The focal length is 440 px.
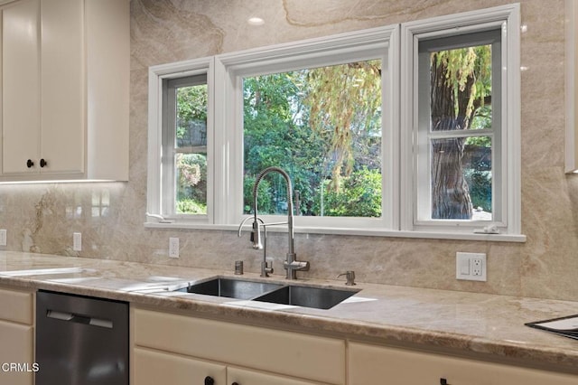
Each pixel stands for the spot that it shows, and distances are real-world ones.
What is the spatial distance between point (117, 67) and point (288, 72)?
1.06m

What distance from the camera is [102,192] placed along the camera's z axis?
9.07ft

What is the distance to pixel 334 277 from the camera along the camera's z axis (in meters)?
2.05

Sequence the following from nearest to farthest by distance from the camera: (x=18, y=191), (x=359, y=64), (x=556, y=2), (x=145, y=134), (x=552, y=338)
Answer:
(x=552, y=338), (x=556, y=2), (x=359, y=64), (x=145, y=134), (x=18, y=191)

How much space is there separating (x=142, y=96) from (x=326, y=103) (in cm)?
115

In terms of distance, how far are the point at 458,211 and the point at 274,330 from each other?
951mm

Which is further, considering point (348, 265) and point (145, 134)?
point (145, 134)

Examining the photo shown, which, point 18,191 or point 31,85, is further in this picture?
point 18,191

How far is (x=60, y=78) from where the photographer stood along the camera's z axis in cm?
253

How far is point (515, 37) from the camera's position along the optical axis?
1.74 metres

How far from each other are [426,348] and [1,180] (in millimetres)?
2719

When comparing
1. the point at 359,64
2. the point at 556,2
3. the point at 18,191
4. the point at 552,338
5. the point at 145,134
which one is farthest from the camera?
the point at 18,191

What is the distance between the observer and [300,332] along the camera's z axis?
147 centimetres

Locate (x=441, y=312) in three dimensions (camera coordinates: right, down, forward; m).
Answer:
(0.51, 0.40, 1.48)

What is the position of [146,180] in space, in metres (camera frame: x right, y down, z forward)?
(-0.84, -0.07, 2.61)

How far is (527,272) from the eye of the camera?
171cm

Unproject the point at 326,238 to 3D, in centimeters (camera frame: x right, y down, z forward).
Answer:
(18, 21, 209)

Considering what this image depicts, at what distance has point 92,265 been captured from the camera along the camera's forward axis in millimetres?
2525

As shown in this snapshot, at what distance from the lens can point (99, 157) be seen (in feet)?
8.26

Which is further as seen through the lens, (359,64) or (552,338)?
(359,64)

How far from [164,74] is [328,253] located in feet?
4.67

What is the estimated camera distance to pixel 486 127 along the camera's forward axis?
187cm

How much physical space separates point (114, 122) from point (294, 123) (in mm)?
1098
